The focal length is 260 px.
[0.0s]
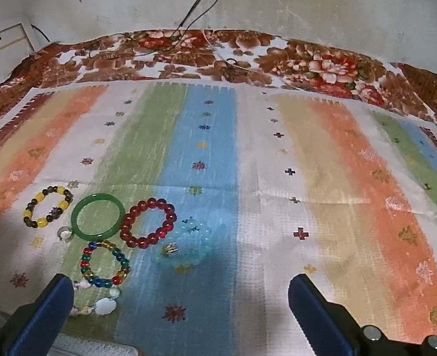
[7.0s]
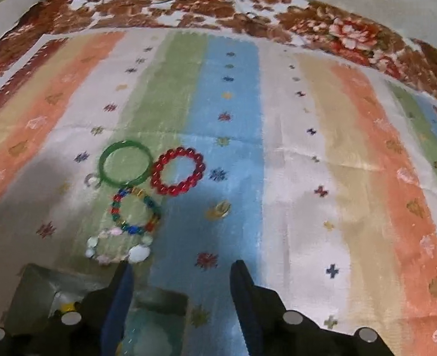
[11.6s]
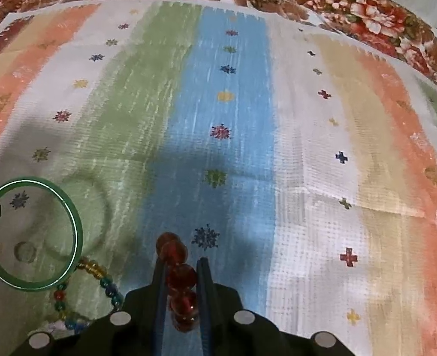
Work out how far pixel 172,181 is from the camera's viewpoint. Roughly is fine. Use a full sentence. The distance between the camera and pixel 172,181 comes out to 24 cm.
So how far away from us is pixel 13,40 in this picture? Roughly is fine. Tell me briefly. The camera sees pixel 13,40 at a depth of 38 cm.
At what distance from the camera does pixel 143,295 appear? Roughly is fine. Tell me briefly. The image puts pixel 143,295 at a depth of 8 cm.
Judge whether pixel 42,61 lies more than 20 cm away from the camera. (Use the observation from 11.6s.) Yes
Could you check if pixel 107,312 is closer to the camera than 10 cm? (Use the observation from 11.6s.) No
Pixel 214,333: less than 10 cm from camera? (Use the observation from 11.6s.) Yes
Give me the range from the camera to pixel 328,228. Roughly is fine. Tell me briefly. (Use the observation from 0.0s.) The range from the camera to pixel 328,228 is 33 cm.
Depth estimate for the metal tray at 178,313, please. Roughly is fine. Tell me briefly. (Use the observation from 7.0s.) The metal tray at 178,313 sits 21 cm from the camera.
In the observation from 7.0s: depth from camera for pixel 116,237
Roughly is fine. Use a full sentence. The estimated depth of pixel 116,237 from the camera is 27 cm.
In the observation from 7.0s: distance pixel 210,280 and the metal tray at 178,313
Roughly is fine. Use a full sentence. The estimated distance from the metal tray at 178,313 to pixel 210,280 is 5 cm.
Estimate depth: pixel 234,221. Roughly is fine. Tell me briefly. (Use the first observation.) Looking through the camera, pixel 234,221 is about 33 cm away.
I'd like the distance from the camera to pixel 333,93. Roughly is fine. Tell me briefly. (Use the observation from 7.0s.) The depth at pixel 333,93 is 51 cm.
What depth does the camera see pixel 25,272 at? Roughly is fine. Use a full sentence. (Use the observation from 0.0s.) The distance between the camera and pixel 25,272 comes out to 24 cm.
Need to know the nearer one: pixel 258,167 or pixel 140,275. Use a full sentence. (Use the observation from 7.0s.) Between pixel 258,167 and pixel 140,275, the one closer to the camera is pixel 140,275.
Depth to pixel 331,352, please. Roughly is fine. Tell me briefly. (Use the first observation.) The camera sees pixel 331,352 at a depth of 7 cm.
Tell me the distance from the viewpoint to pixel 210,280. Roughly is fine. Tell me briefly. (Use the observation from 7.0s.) Measured from the camera, pixel 210,280 is 25 cm away.
